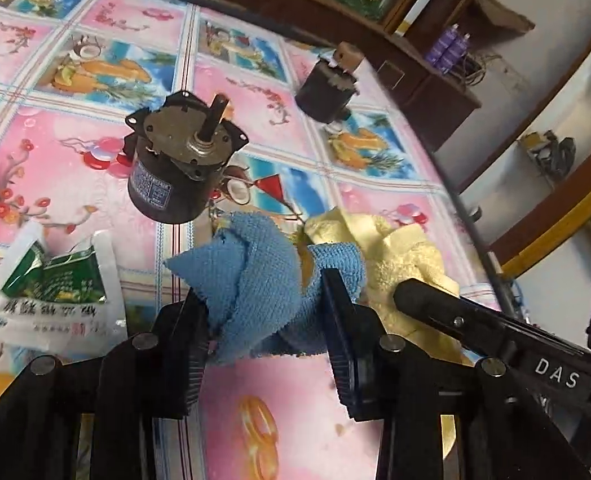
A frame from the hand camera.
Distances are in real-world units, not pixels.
distance the spot at pixel 554,303 to the spot at pixel 312,370	129.6 centimeters
Euclidean distance the spot at pixel 274,272 to the spot at pixel 539,373	10.7 centimeters
the spot at pixel 554,303 or the spot at pixel 59,277 farther away	the spot at pixel 554,303
camera-to-spot at pixel 274,272 distance	10.4 centimeters
closest to lens, the spot at pixel 312,370 or the spot at pixel 16,283	the spot at pixel 16,283
the spot at pixel 539,373 depth estimate	10.1 centimeters
the spot at pixel 371,361 z-depth	8.0 centimeters
